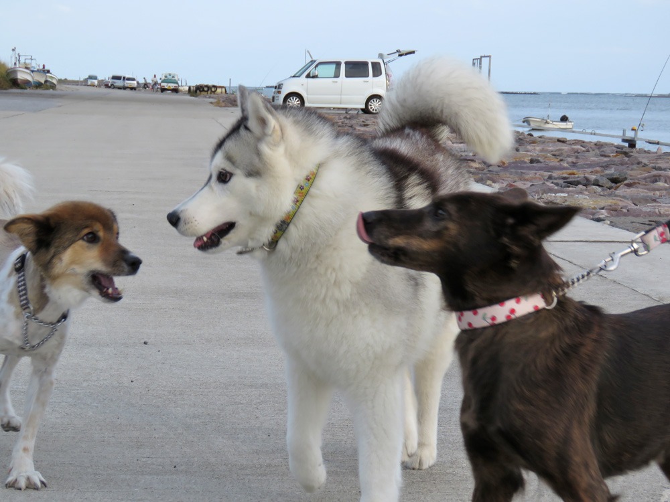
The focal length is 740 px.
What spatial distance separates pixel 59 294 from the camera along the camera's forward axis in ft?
10.9

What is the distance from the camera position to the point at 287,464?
3.27m

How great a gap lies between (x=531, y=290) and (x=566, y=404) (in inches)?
15.0

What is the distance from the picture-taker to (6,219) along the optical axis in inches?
175

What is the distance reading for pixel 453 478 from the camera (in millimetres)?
3240

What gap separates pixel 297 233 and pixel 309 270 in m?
0.16

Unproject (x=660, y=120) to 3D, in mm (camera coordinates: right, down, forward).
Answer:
(22059, -8837, 50094)

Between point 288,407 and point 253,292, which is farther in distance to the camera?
point 253,292

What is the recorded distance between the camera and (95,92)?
55906 millimetres

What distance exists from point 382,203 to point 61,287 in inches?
58.9

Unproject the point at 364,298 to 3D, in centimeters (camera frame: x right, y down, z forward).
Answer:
(11, 18, 284)

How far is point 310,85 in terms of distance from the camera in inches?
1070

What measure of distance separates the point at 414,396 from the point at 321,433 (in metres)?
0.52

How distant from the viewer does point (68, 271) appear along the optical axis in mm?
3336

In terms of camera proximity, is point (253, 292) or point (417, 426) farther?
point (253, 292)

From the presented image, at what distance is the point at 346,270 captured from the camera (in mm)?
2873

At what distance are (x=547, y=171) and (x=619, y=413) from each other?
1242 cm

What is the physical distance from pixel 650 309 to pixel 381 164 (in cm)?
122

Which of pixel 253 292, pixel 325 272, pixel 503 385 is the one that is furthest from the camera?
pixel 253 292

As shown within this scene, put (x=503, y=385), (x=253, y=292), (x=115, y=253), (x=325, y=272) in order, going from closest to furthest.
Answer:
(x=503, y=385) < (x=325, y=272) < (x=115, y=253) < (x=253, y=292)

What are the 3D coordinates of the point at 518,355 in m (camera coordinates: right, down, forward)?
(0.58, 0.33, 2.35)

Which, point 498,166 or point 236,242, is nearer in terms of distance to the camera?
point 236,242

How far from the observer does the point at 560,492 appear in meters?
2.20
